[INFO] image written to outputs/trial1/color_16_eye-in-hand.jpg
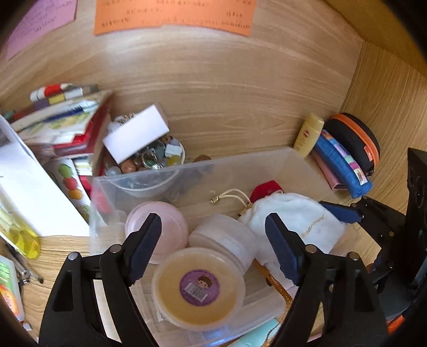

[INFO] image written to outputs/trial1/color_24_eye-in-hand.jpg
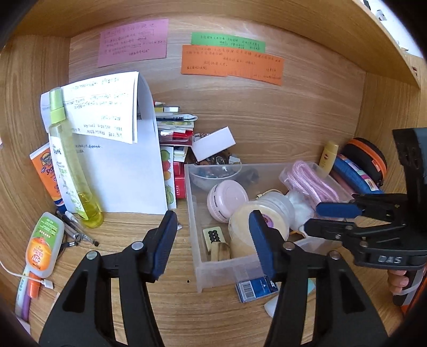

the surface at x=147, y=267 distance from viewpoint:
63 mm
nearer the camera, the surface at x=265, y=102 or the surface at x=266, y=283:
the surface at x=266, y=283
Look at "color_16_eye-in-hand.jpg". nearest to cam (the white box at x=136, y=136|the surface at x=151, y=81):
the white box at x=136, y=136
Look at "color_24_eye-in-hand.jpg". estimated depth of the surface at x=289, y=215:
189 mm
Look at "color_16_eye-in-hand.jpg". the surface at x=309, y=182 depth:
195 mm
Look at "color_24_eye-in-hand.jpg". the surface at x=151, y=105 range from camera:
158 mm
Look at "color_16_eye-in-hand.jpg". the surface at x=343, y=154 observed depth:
257 mm
